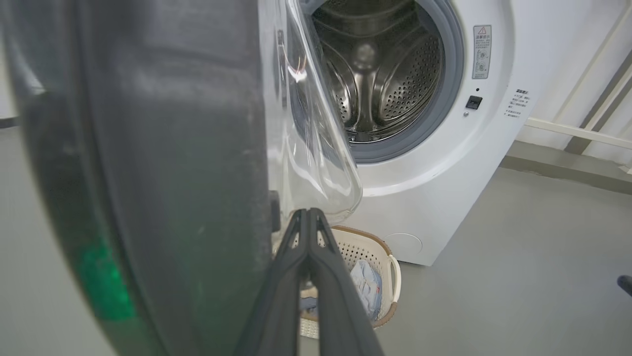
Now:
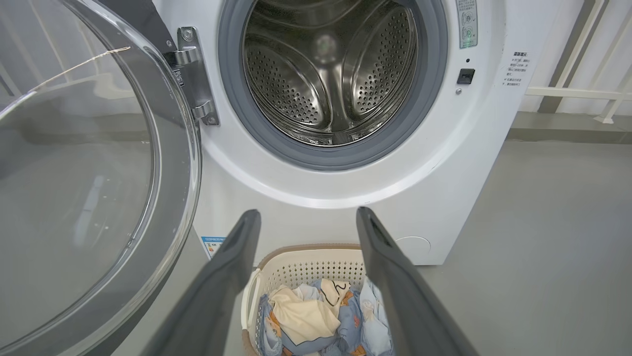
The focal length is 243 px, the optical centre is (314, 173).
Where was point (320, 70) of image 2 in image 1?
[356, 74]
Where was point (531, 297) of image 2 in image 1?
[505, 312]
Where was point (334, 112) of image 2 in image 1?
[361, 114]
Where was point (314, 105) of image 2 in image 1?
[344, 104]
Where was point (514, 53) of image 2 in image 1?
[517, 90]
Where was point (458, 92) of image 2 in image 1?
[465, 114]
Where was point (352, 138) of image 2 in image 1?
[372, 139]
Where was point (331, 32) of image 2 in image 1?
[372, 43]
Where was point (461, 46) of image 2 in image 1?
[473, 77]
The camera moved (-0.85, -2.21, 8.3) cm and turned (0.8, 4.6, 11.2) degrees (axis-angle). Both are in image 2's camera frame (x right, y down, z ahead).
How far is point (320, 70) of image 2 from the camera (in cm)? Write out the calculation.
Same point in image 1: (356, 74)
Lens distortion: small
Without the rotation = (356, 74) rotated by (-0.8, -4.6, -11.2) degrees = (317, 74)
Parallax in y = 74 − 70 = 4 px, too small to triangulate
Estimated depth ≈ 64.3 cm
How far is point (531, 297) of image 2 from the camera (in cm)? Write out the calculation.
Same point in image 1: (505, 312)
Lens distortion: too large to triangulate
Estimated depth ≈ 51.2 cm
